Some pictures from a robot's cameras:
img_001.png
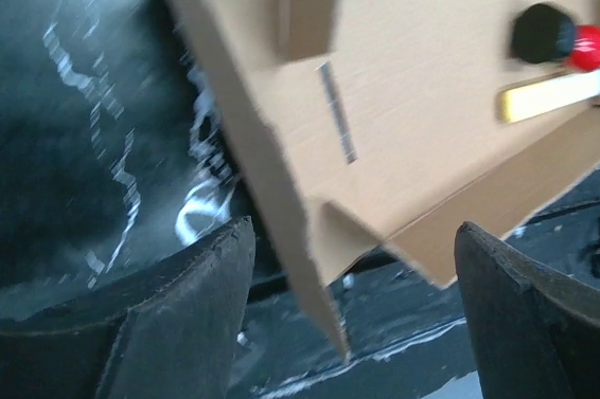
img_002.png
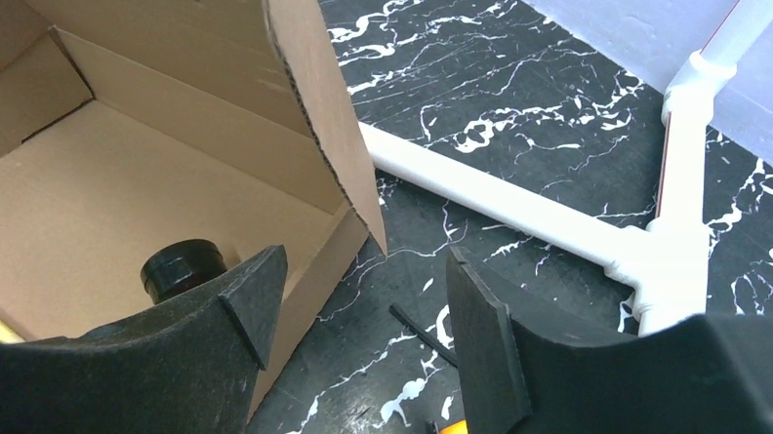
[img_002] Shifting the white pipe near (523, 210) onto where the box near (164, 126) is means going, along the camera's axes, 24.5 centimeters to the left, 6.0 centimeters up and 3.8 centimeters forward.
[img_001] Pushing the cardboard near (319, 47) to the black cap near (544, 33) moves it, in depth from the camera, farther
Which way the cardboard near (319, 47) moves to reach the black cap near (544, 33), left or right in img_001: right.
